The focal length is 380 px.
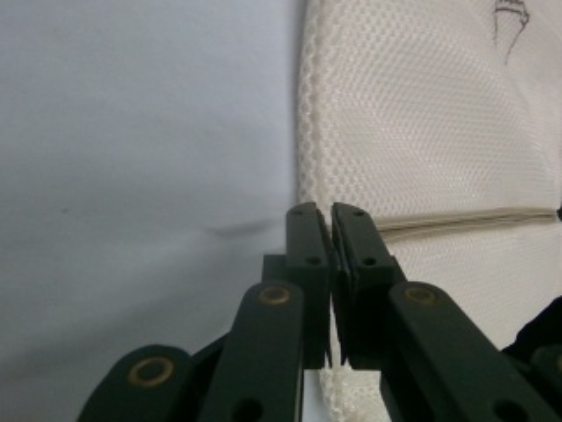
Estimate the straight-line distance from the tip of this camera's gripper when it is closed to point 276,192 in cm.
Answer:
3.2

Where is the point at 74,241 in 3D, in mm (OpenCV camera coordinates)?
(-52, 8, 96)

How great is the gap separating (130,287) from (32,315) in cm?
2.3

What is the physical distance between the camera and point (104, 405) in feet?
0.16

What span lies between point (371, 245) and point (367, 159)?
0.294 feet

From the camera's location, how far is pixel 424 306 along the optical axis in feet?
0.22

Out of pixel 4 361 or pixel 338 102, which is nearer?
pixel 4 361

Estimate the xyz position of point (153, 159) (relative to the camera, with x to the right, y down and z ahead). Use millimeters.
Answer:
(-35, -14, 105)

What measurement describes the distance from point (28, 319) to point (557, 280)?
0.44 metres

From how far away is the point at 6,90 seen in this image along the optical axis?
8.3 centimetres

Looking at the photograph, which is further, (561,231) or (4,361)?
(561,231)

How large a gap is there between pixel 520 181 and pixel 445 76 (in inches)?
5.57

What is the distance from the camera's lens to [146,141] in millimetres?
103

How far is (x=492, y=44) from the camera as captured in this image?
250mm

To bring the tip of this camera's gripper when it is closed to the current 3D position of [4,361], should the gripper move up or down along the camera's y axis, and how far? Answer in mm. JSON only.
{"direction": "down", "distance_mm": 27}

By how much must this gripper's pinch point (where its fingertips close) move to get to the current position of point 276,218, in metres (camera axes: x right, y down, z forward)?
(-0.013, -0.005, 0.023)

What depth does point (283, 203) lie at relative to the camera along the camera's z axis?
0.13 metres

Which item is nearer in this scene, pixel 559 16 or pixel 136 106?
pixel 136 106

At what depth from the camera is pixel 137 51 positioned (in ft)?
0.33

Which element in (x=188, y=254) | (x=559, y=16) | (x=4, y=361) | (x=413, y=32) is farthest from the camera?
(x=559, y=16)

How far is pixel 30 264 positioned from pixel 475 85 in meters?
0.25

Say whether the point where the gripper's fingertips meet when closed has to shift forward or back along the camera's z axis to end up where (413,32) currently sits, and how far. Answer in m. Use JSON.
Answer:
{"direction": "forward", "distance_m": 0.074}

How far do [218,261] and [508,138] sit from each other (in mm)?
248

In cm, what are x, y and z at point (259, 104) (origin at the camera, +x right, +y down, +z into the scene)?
(-0.7, -3.6, 13.1)

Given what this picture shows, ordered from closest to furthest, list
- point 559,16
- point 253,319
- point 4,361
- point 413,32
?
point 253,319
point 4,361
point 413,32
point 559,16

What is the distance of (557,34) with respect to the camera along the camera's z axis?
35.0cm

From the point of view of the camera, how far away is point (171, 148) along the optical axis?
108 millimetres
